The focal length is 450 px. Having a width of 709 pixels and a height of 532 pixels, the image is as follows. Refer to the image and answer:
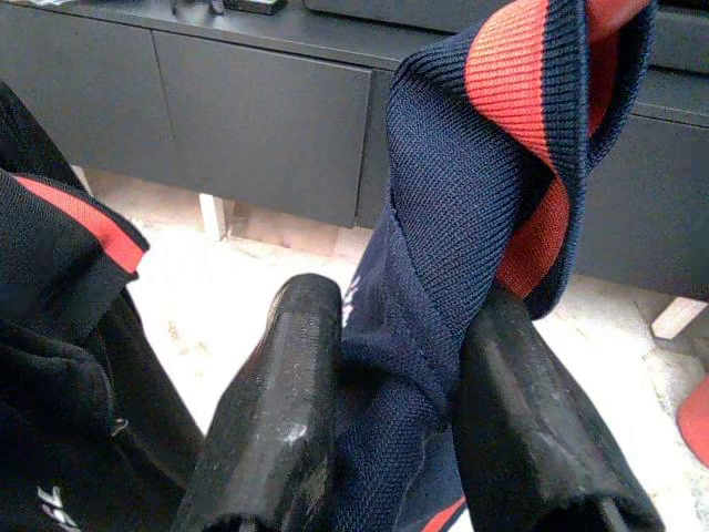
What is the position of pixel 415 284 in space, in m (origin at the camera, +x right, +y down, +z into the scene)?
(0.009, 0.003, 0.074)

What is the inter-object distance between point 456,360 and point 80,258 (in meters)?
0.181

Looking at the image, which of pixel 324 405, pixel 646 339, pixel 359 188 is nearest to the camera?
pixel 324 405

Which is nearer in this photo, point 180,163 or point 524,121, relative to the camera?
point 524,121

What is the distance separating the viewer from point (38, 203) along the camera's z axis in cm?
17.6

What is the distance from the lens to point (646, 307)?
3.627 feet

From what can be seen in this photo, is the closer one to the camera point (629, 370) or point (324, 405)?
point (324, 405)

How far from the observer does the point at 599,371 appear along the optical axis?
95.8 centimetres

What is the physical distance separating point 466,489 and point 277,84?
757 millimetres

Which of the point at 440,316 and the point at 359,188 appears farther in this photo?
the point at 359,188

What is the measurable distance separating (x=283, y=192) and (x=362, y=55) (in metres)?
0.310

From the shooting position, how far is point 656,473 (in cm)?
81.4

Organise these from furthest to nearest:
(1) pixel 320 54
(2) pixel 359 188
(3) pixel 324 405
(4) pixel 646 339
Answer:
(4) pixel 646 339
(2) pixel 359 188
(1) pixel 320 54
(3) pixel 324 405

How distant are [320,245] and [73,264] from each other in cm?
97.3

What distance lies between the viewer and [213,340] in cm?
92.5

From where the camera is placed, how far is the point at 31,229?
17.3 cm

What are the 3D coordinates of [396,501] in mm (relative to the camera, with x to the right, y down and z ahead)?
(6, 39, 73)

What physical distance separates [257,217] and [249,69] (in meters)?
0.531

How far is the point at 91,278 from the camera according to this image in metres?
0.199

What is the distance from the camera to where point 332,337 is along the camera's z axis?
71mm

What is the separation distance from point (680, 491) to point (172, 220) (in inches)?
49.05

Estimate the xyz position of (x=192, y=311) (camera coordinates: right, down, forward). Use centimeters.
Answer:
(-36.3, 10.1, 97.1)

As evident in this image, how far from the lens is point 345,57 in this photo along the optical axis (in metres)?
0.681
